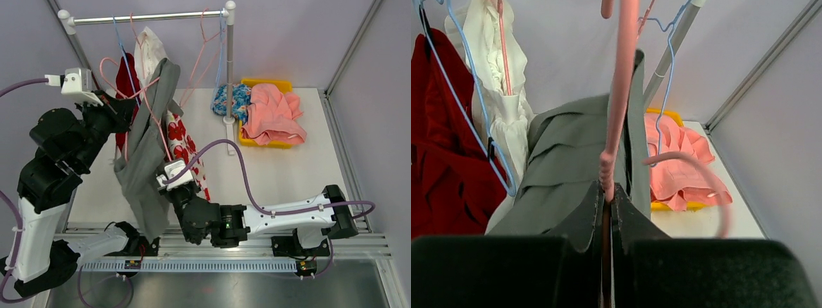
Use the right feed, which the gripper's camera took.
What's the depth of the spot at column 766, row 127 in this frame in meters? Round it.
roughly 0.93 m
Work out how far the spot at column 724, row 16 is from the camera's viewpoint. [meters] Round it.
roughly 0.74 m
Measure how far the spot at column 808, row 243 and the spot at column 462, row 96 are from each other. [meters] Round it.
roughly 0.97 m
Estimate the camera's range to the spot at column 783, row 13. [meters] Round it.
roughly 0.79 m
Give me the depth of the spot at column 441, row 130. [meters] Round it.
roughly 0.46 m
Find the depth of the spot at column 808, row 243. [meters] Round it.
roughly 0.82 m
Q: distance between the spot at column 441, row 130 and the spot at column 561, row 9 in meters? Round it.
roughly 0.36 m
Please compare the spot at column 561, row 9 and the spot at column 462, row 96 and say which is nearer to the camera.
the spot at column 462, row 96
